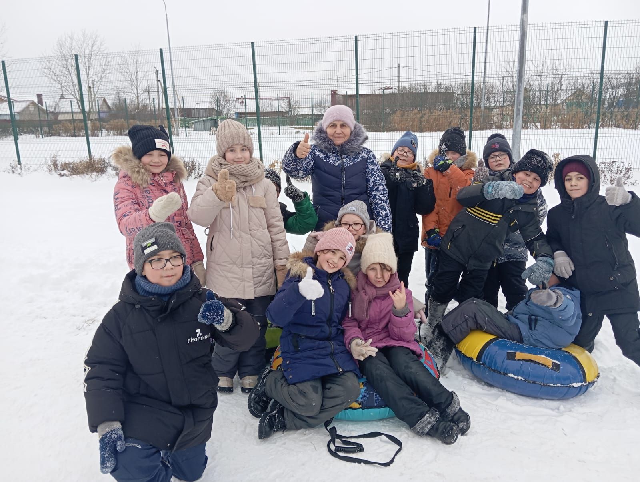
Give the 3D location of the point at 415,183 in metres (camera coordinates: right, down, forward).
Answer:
(0.87, -0.53, 3.83)

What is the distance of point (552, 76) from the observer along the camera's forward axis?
852cm

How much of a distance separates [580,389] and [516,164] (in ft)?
5.97

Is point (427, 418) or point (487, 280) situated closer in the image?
point (427, 418)

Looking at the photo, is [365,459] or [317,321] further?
[317,321]

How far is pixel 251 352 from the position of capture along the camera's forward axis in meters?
3.24

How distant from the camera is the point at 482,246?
3654 millimetres

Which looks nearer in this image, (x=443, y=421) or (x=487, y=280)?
(x=443, y=421)

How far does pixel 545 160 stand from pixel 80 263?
5.01 meters

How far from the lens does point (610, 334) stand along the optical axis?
3.89 m

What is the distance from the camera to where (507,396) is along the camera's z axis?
10.0 feet

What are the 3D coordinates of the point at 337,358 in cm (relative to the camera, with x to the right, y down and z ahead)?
(12, 80, 287)

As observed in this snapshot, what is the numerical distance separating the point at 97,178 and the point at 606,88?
453 inches

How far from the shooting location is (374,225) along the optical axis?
11.6 feet

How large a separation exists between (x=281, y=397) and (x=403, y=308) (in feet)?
3.38

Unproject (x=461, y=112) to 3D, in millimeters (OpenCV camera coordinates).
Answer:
(3006, -2734, 8898)

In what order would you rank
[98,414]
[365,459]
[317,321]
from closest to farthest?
[98,414], [365,459], [317,321]

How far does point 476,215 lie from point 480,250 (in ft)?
1.03

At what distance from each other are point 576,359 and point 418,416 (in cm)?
133

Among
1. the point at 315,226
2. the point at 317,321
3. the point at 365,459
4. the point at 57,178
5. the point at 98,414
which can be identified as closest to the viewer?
the point at 98,414

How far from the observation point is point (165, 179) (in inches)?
126

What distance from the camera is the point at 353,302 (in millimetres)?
3107

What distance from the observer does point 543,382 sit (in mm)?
2947
